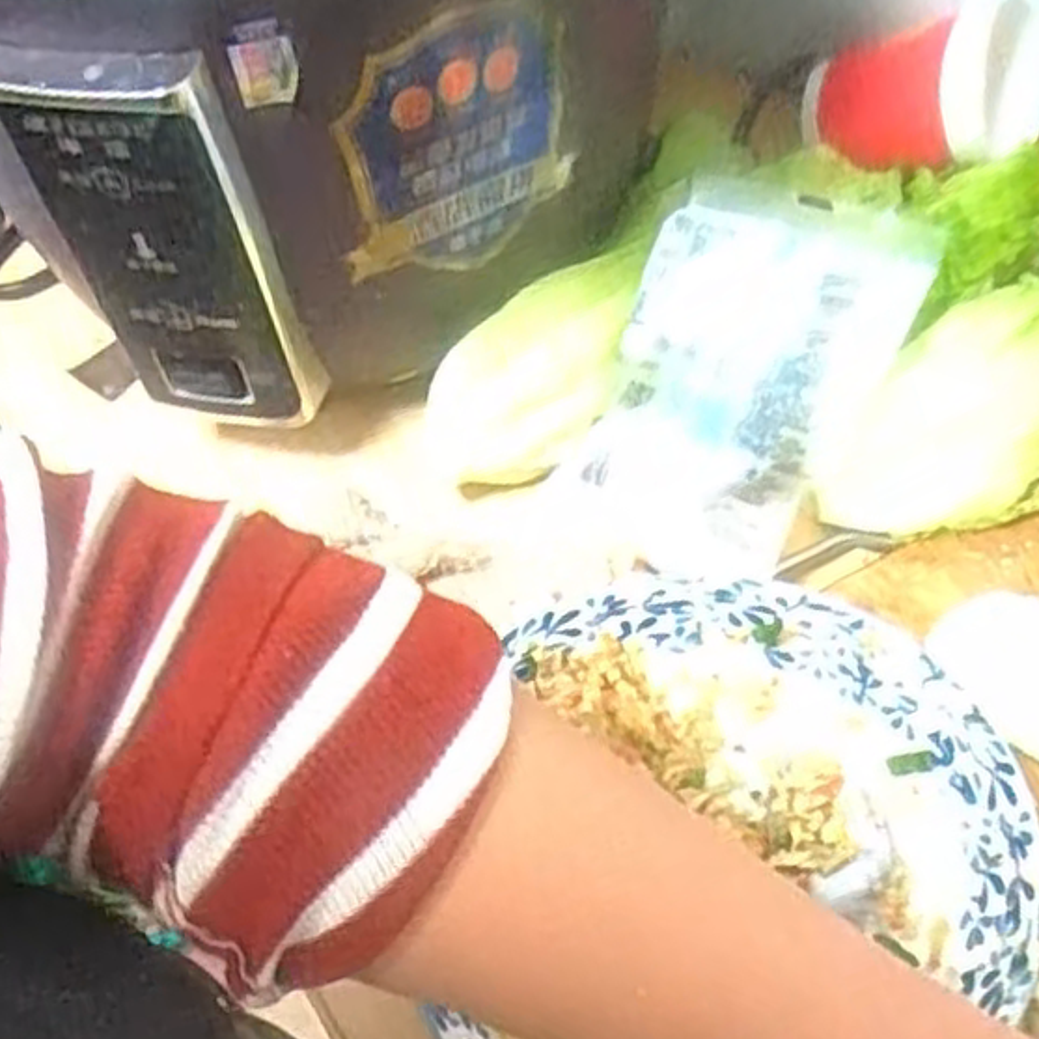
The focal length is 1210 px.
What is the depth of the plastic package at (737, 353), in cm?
48.1
